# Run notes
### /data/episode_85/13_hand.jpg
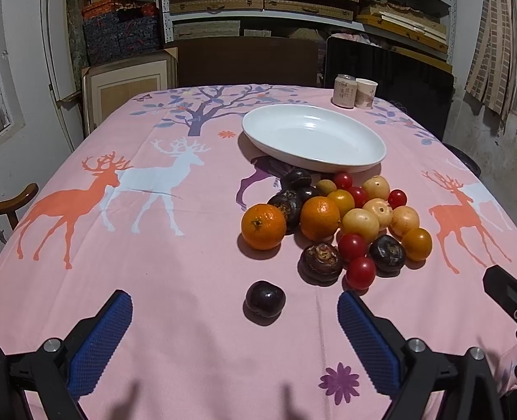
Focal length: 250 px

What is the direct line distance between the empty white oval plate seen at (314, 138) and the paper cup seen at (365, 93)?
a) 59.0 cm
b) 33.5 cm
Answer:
b)
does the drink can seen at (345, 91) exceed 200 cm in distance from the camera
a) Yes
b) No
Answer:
b)
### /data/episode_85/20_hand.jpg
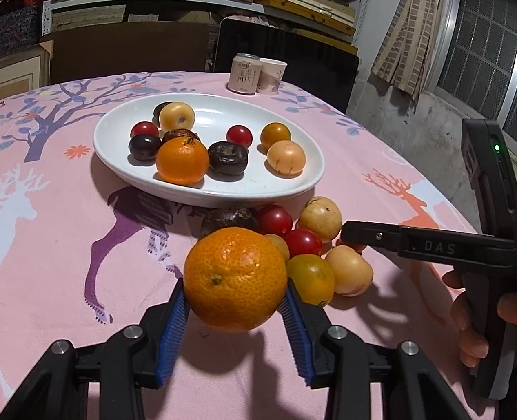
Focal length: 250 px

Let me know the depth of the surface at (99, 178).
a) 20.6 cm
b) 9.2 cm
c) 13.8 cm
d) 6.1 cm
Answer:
a)
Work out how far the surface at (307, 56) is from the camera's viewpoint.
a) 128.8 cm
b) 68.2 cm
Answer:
a)
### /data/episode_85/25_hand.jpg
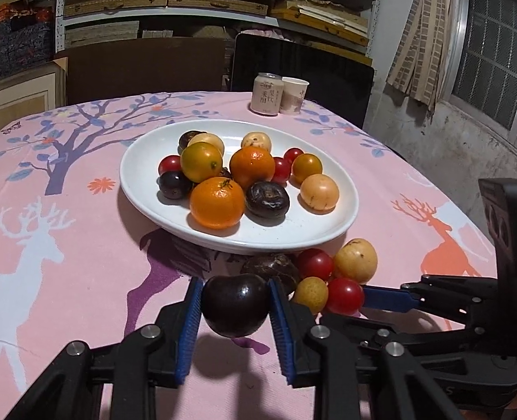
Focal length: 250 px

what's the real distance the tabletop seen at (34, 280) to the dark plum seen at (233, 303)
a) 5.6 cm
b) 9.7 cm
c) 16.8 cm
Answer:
c)
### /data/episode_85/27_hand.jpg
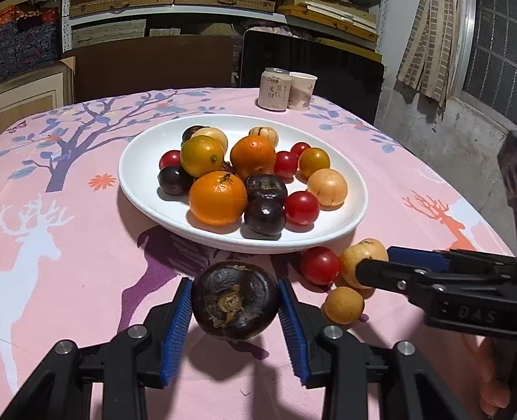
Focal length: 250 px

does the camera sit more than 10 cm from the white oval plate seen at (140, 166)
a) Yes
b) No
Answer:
a)
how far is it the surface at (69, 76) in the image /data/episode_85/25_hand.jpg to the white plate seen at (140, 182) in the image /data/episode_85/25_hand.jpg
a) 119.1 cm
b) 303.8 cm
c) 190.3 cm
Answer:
a)
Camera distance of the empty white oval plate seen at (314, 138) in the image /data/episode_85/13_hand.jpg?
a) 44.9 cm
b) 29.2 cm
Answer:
a)
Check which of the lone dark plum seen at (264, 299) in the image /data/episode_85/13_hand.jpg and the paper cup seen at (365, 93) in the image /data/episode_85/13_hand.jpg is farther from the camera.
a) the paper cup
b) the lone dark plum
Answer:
a)
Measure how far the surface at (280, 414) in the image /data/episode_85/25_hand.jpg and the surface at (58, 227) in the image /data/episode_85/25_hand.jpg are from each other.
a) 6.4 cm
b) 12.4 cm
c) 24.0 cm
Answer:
c)
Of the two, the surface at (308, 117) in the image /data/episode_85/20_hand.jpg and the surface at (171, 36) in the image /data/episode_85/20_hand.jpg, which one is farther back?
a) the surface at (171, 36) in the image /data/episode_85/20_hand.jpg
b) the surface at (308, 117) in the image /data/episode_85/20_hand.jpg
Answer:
a)
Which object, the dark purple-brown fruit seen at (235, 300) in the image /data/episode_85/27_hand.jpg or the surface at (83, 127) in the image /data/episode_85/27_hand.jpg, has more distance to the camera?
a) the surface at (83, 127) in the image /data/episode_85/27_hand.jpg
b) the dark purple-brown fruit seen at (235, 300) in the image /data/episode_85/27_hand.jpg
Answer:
a)
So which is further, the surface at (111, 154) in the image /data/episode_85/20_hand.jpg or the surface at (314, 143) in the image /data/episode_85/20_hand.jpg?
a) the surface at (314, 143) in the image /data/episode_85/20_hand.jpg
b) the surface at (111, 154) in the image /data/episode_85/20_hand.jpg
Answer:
a)
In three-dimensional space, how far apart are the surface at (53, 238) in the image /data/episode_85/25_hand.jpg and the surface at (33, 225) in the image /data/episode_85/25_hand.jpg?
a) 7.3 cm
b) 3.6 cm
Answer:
b)
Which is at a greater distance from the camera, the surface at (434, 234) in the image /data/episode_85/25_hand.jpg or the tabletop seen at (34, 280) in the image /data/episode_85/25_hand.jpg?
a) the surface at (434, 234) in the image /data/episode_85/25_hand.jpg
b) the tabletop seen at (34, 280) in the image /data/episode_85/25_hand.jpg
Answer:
a)
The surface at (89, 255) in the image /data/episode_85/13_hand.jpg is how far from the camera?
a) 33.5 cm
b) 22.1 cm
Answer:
b)
